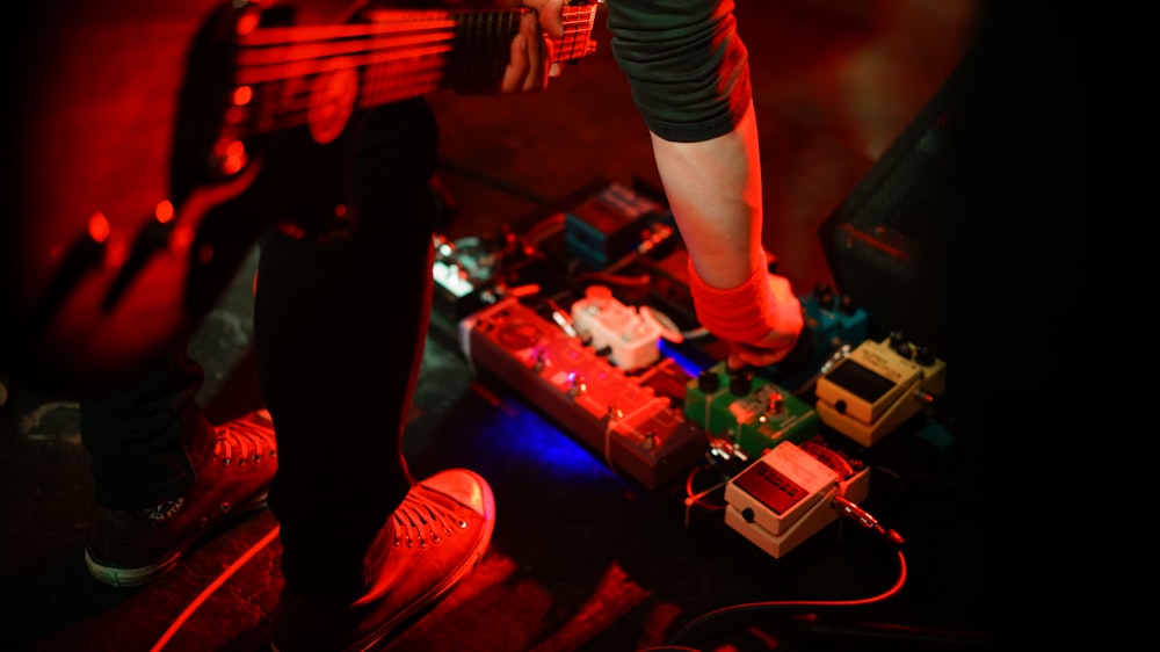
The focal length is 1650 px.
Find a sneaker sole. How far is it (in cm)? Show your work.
Location: (168, 562)
Edge pixels: (99, 580), (263, 506)
Size in the image = sqrt((263 - 99)^2 + (580 - 506)^2) = 180 px
Actual size: about 21.0 cm
Depth = focal length * actual size / size in the image = 1650 * 21.0 / 180 = 192.5 cm
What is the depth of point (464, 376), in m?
2.251
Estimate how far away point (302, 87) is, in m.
1.412
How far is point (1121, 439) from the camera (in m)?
1.607
